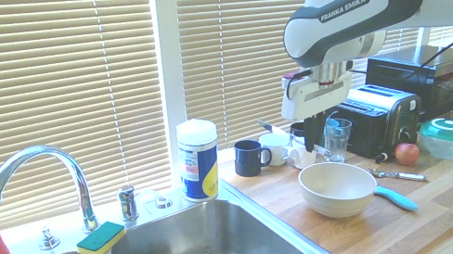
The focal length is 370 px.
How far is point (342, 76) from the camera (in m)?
0.78
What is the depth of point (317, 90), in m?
0.76
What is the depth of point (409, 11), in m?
0.45
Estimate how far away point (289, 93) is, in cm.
72.4
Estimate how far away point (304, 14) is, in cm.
58.6
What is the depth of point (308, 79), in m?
0.75
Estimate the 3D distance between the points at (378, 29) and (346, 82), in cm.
32.7
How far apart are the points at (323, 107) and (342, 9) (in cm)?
30.1
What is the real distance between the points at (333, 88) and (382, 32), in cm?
19.1
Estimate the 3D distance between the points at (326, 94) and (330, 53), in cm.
19.3
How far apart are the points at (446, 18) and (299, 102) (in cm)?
31.6
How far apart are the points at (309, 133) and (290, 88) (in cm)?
14.2
